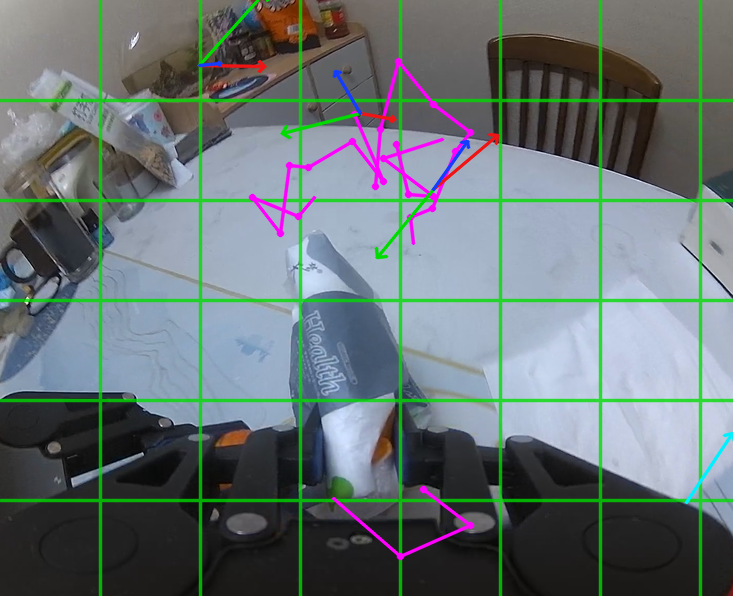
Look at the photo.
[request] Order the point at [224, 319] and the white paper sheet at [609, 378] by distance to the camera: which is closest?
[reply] The white paper sheet at [609, 378]
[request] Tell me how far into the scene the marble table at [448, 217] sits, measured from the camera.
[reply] 0.354 m
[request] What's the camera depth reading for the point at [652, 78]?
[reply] 0.573 m
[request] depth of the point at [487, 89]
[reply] 0.934 m
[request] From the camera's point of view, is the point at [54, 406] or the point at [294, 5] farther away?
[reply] The point at [294, 5]
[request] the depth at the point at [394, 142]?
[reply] 0.467 m
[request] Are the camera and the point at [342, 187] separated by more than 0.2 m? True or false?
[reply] True
